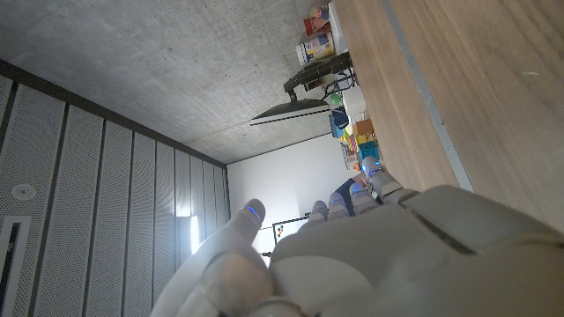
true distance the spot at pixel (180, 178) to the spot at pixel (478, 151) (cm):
210
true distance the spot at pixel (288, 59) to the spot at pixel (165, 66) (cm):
77
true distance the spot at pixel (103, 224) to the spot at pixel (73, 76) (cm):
83
